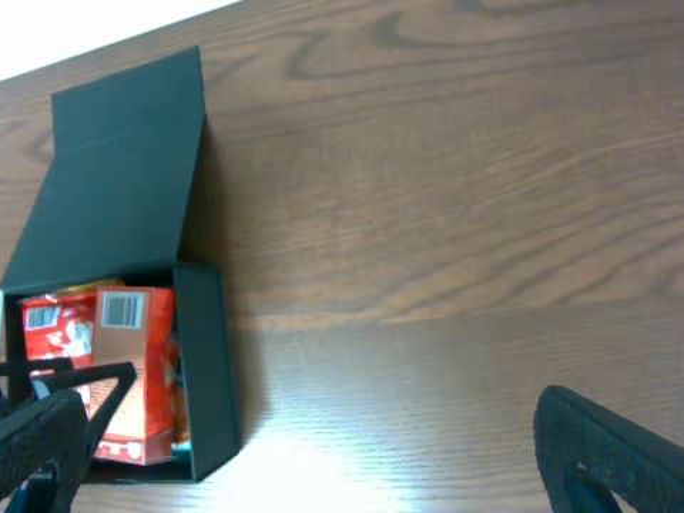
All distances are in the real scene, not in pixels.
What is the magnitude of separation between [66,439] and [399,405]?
35.0 centimetres

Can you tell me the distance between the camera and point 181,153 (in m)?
0.449

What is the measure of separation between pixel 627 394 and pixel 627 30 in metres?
0.291

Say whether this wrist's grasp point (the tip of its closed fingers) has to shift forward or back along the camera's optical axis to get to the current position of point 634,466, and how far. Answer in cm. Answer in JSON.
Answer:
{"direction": "back", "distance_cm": 2.6}

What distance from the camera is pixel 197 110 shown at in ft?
1.560

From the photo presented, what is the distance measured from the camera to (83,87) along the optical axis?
513mm

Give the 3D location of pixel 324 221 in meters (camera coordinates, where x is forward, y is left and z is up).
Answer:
(0.436, 0.018, 0.033)

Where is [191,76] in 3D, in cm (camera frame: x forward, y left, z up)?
(48.1, 16.2, 19.3)

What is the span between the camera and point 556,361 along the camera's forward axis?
38.4cm

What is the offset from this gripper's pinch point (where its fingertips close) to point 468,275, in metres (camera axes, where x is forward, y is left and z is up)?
(0.309, -0.114, 0.018)

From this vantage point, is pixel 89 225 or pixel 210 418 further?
pixel 89 225

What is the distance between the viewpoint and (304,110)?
450 millimetres

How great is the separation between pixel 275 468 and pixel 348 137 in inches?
12.47

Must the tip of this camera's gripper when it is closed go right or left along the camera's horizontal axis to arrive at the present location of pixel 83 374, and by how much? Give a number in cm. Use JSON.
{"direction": "left", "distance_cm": 16.2}

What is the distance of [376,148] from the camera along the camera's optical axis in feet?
1.414

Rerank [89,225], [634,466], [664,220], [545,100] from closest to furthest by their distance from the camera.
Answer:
[634,466]
[664,220]
[545,100]
[89,225]

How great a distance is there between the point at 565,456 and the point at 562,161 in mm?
359

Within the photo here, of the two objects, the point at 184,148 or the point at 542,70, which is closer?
the point at 542,70

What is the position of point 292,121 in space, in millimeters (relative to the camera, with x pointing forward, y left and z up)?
(452, 49, 133)

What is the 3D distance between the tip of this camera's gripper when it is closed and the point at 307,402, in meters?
0.346

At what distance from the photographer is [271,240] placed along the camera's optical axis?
44.6 centimetres

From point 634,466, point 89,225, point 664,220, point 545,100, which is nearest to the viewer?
point 634,466

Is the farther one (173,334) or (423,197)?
(423,197)

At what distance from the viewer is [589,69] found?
397 millimetres

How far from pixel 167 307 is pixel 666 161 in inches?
16.28

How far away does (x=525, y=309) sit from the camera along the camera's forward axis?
0.392 m

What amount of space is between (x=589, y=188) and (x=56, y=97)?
1.879 feet
